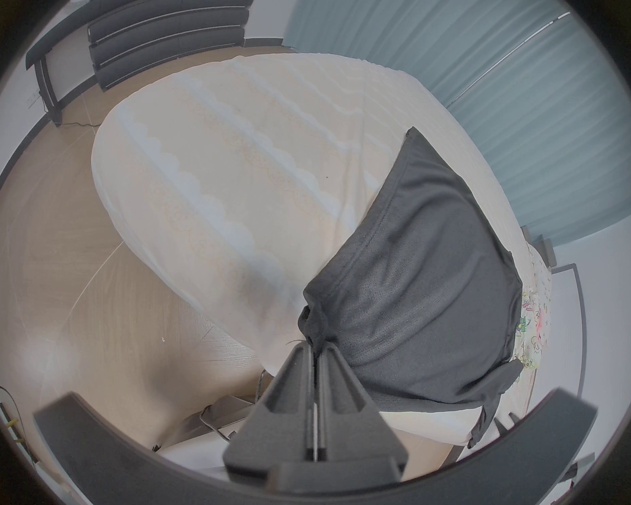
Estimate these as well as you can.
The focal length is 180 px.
Query: Depth of the surface at column 397, row 118 from the viewer? In m, please.
Result: 0.289 meters.
Query: How distant is the surface at column 181, row 157 from the surface at column 295, row 215? In m, please.
Result: 0.105 meters.
Query: Kindly provide the distance between the surface at column 397, row 118 and the surface at column 227, row 272. In m, please.
Result: 0.411 meters.
Query: Kindly provide the distance between the surface at column 453, row 275 and the surface at column 189, row 130. In m, please.
Result: 0.316 meters.
